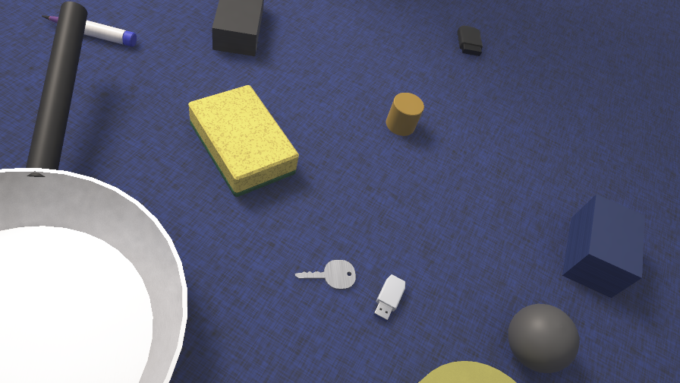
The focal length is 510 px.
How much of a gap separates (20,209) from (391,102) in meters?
0.367

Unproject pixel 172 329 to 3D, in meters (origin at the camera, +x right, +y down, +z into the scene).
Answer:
(-0.115, 0.095, 0.350)

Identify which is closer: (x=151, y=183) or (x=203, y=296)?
(x=203, y=296)

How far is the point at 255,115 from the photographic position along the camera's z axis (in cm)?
48.0

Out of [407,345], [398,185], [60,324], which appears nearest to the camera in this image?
[60,324]

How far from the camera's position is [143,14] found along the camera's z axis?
574mm

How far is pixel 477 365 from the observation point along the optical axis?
386 mm

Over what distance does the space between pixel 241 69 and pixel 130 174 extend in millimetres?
174

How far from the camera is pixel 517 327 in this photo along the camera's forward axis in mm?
398

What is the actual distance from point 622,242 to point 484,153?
0.523ft

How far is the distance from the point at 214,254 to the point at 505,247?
0.881 feet

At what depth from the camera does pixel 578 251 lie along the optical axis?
46.5cm

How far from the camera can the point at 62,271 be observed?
388 mm

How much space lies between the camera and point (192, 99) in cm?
51.5

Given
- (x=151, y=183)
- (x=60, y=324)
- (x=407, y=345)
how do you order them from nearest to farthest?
(x=60, y=324)
(x=407, y=345)
(x=151, y=183)

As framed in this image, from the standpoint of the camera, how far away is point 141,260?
1.293 ft

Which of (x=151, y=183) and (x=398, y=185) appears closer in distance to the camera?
(x=151, y=183)

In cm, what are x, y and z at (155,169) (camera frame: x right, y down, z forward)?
(-16.7, -2.0, 46.1)

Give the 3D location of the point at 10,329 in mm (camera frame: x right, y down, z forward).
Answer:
(-232, 97, 358)

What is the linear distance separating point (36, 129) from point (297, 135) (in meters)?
0.227

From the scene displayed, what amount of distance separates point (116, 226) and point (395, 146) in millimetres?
278

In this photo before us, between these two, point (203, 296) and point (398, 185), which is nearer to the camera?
point (203, 296)

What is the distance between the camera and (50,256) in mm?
393
